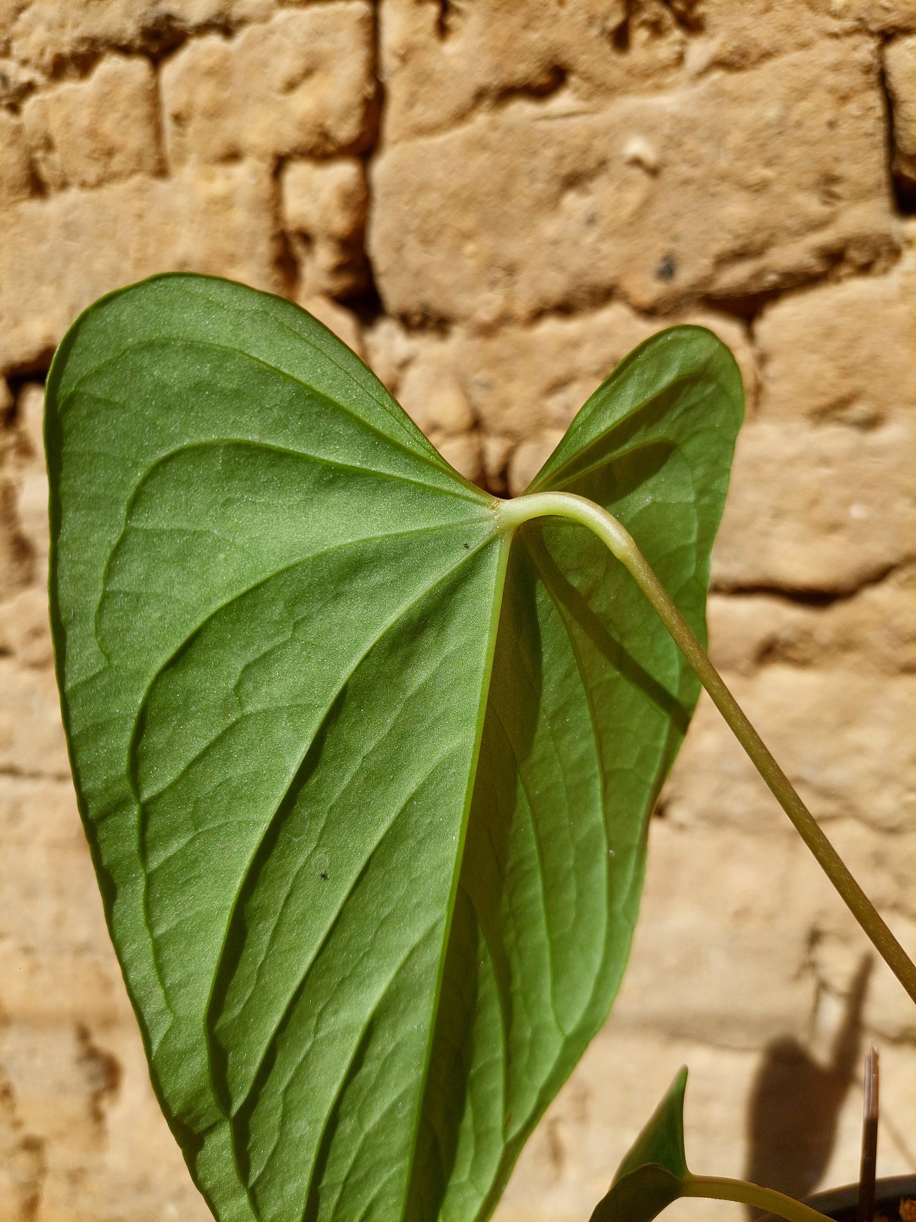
**Question:** From the camera, how far is the limestone block at <636, 215>?
a: 32.0 centimeters
b: 59.8 centimeters
**Answer:** b: 59.8 centimeters

**Question:** Estimate the actual length of the limestone block at <636, 215>.
a: 114.1 centimeters
b: 52.3 centimeters
c: 24.0 centimeters
**Answer:** c: 24.0 centimeters

